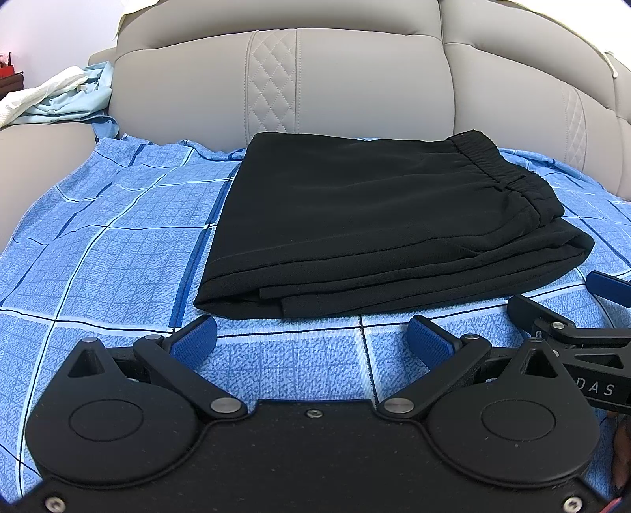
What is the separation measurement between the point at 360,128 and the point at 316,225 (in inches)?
14.10

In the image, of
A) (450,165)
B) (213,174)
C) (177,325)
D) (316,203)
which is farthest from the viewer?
(213,174)

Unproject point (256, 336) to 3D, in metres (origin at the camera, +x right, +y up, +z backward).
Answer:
(-0.033, -0.046, -0.159)

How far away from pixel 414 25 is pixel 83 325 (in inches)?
26.40

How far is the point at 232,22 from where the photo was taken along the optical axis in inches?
16.65

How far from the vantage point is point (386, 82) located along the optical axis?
17.46 inches

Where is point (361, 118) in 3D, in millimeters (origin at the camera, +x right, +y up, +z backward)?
(79, 231, -470)

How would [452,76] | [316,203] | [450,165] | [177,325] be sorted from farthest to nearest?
[452,76], [450,165], [316,203], [177,325]

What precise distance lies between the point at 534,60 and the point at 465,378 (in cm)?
73.8

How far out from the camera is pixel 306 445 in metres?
0.049

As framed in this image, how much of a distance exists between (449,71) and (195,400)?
0.631 meters

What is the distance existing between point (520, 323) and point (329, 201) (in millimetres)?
157

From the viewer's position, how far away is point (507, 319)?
6.50 inches

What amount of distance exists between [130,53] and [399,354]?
0.712 metres

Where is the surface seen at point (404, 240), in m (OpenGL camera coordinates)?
(0.053, 0.007, -0.171)

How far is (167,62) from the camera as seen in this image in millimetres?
431

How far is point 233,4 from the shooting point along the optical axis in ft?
1.320

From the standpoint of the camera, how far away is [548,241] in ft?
0.590

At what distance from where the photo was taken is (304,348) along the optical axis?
0.155m

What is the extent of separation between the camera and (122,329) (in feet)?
0.493

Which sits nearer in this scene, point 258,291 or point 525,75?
point 258,291

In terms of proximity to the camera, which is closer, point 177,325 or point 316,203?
point 177,325

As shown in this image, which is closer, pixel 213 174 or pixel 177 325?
pixel 177 325
